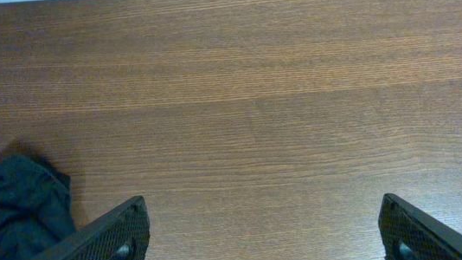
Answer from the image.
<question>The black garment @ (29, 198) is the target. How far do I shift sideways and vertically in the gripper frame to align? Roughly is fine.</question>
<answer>Left 26 cm, down 15 cm</answer>
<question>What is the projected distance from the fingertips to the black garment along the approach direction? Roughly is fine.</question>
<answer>Approximately 16 cm</answer>
